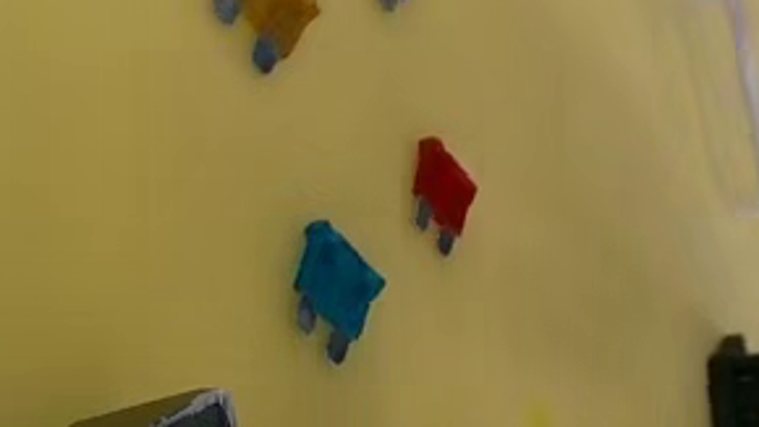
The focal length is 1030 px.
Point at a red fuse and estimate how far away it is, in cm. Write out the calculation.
Position in the image: (446, 192)
Endpoints: (444, 145), (444, 252)
Apparent size = 252 - 145 = 107 px
True size ≈ 2.1 cm
Distance from the camera = focal length · true size / apparent size = 1030 · 2.1 / 107 = 20.2 cm
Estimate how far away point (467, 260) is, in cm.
21.1
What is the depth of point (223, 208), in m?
0.143
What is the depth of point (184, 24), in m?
0.141
